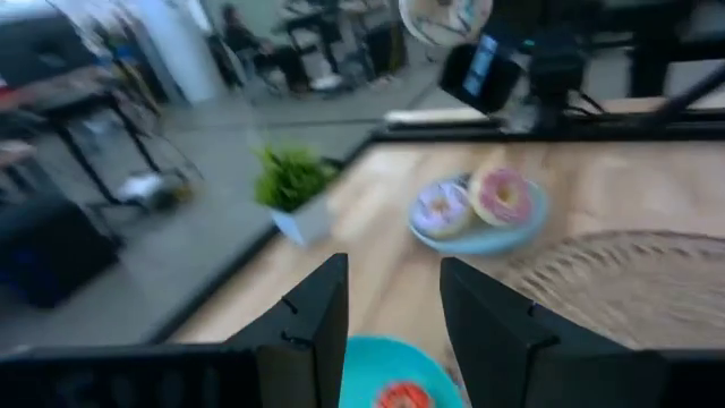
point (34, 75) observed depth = 2.67 metres
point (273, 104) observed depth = 4.99 metres
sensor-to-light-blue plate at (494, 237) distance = 0.46 metres
